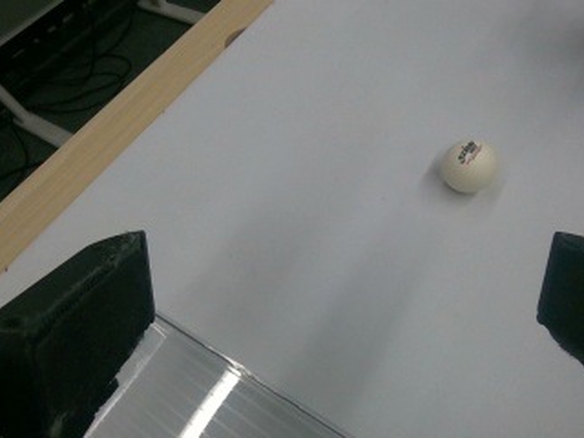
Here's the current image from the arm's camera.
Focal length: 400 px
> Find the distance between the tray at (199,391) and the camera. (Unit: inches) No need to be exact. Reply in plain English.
Maybe 11 inches.
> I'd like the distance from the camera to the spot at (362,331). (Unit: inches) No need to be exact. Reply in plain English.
11 inches.
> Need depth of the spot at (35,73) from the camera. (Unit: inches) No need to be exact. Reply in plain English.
The depth is 69 inches.
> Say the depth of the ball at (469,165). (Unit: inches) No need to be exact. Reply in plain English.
Somewhere near 11 inches.
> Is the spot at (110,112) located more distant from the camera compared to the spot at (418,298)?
yep
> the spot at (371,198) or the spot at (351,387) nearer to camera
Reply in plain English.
The nearer one is the spot at (351,387).
